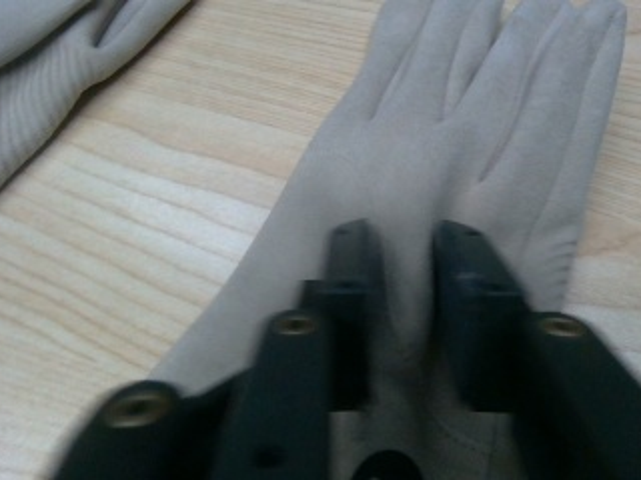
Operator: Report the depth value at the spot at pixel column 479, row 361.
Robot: 7.2 centimetres
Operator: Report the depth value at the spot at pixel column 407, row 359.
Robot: 8.7 centimetres
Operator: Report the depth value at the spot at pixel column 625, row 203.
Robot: 12.1 centimetres
